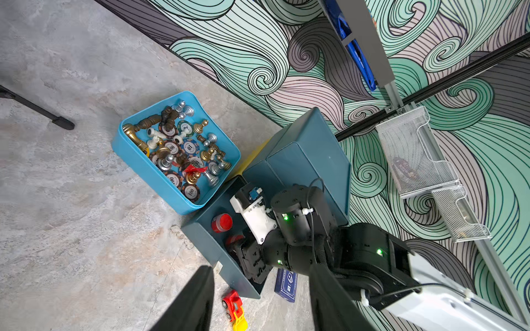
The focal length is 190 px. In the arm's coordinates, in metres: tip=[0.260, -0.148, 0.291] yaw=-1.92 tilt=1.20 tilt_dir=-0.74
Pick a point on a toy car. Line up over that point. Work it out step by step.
Toy car: pixel (232, 304)
Where the gripper would land: (123, 289)
Offset right in the picture ~ 0.184 m
Offset up in the picture ~ -0.019 m
Picture right, in the arm's axes = (cos(yaw), sin(yaw)) = (cos(-1.92), sin(-1.92)) = (-0.342, -0.940)
Picture up, in the arm's axes = (-sin(yaw), cos(yaw)) = (0.940, -0.342)
Move = offset right * picture right + offset up * picture up = 0.184 * (-0.342, -0.940) + (-0.019) * (0.940, -0.342) = (-0.081, -0.166) m
Goal = tip + move = (0.260, -0.148) + (-0.081, -0.166) = (0.179, -0.314) m
Length of the move = sqrt((-0.081)**2 + (-0.166)**2) = 0.185 m
Lined up already (within 0.02 m)? 0.185 >= 0.02, so no
